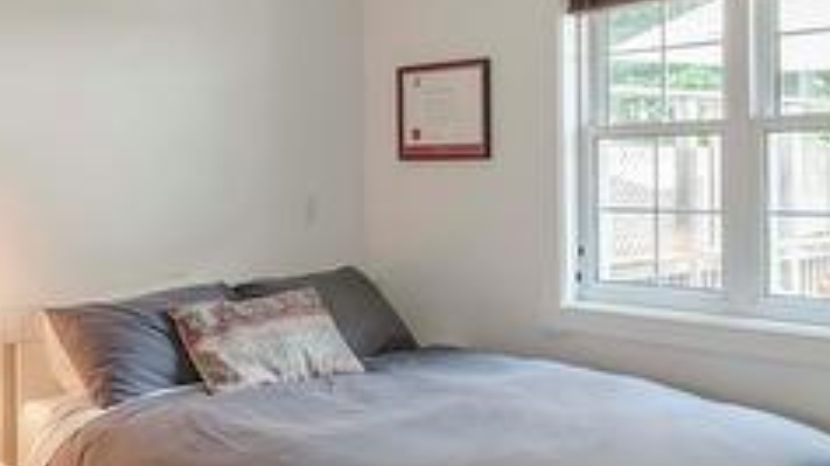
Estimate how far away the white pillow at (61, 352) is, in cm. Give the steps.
Edges: (40, 312), (85, 401)
Physical span ≈ 30.5 cm
Span in the image = √((85 − 40)² + (401 − 312)²) = 100 px
Focal length ≈ 1020 px
Distance = focal length × physical span ÷ span in the image = 1020 × 30.5 ÷ 100 = 311.1 cm
